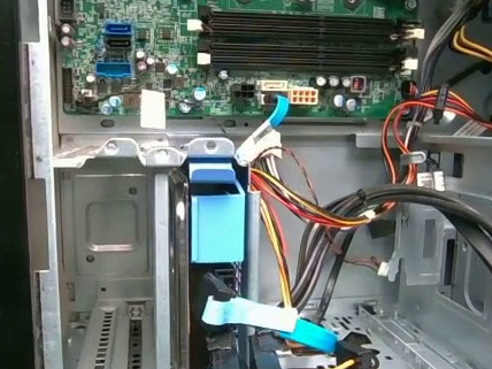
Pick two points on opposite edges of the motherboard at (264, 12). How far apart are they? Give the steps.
Actual size ≈ 24.8 cm
Edge pixels: (56, 12), (416, 12)
Size in the image = 416 - 56 = 360 px
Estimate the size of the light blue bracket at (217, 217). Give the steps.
Actual size ≈ 4.0 cm
Edge pixels: (216, 162), (219, 263)
Size in the image = sqrt((219 - 216)^2 + (263 - 162)^2) = 101 px
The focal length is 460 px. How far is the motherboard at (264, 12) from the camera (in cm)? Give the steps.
Distance from the camera = focal length * actual size / size in the image = 460 * 24.8 / 360 = 31.7 cm
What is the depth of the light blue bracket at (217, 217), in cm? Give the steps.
Distance from the camera = focal length * actual size / size in the image = 460 * 4.0 / 101 = 18.2 cm
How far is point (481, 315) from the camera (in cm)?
27.1
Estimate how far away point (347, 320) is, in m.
0.350
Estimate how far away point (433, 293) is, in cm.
31.3
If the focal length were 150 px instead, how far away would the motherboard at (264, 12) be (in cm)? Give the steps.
Distance from the camera = focal length * actual size / size in the image = 150 * 24.8 / 360 = 10.3 cm
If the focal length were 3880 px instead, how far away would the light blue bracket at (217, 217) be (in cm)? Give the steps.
Distance from the camera = focal length * actual size / size in the image = 3880 * 4.0 / 101 = 153.7 cm
